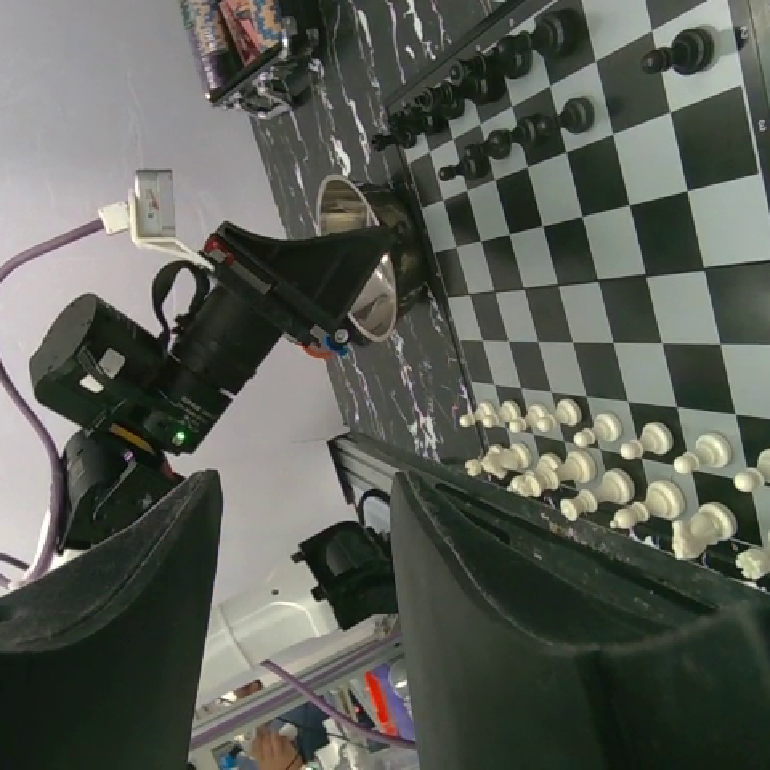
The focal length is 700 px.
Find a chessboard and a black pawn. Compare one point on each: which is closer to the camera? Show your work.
Chessboard: at (592, 135), depth ≈ 31.3 cm
Black pawn: at (687, 56), depth ≈ 25.0 cm
Compare the depths: 25.0 < 31.3
Closer to the camera: black pawn
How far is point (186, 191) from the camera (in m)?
0.86
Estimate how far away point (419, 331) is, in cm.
59.5
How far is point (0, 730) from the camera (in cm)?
5.0
